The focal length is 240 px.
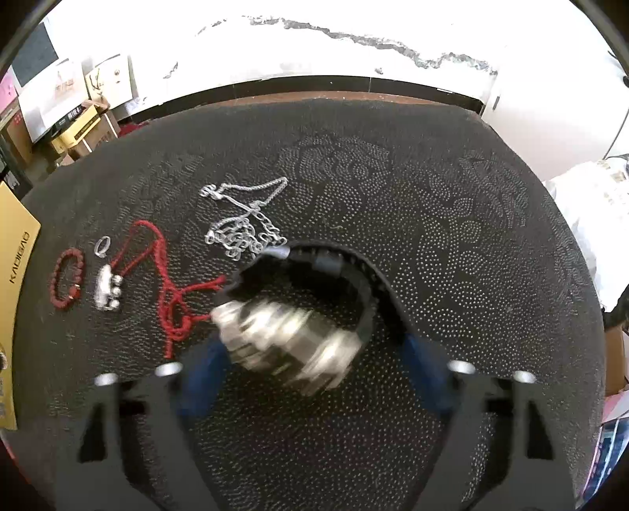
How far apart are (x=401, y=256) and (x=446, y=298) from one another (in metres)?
0.037

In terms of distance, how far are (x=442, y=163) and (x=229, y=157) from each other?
190 mm

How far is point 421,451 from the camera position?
0.278ft

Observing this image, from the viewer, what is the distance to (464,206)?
160 millimetres

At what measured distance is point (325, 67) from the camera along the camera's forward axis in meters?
1.034

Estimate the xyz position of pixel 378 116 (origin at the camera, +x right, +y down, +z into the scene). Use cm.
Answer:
(6.7, -15.1, 22.1)

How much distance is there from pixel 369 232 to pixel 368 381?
88 millimetres

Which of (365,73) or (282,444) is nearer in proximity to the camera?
(282,444)

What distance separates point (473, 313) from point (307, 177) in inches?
5.78

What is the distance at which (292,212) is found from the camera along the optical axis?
0.155 meters

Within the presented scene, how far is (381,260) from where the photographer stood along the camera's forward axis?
13.8 cm

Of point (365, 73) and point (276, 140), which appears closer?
point (276, 140)

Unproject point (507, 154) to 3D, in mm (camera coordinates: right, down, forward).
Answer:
(234, -126, 206)

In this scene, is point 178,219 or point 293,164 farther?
point 293,164

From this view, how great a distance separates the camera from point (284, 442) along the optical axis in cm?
9.1

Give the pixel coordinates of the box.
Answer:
[16,274]

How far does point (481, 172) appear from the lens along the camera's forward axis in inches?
7.22

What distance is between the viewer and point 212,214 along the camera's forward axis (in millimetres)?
156
